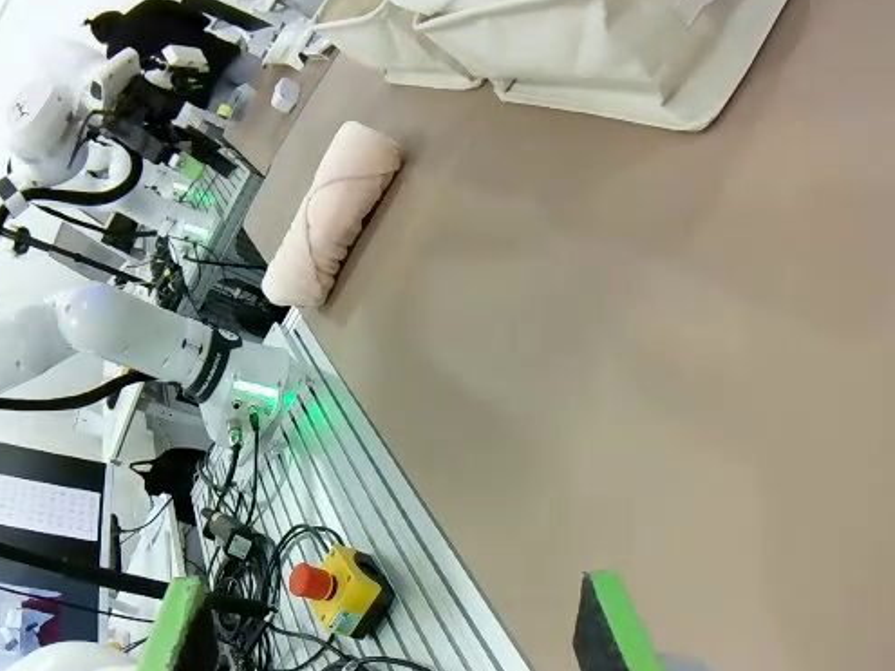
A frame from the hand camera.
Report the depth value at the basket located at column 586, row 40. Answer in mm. around 343 millimeters
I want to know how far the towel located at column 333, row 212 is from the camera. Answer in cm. around 67.4 centimeters
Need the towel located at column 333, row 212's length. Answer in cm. around 21.9 centimeters
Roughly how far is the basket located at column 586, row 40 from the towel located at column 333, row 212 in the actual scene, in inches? around 15.0 inches
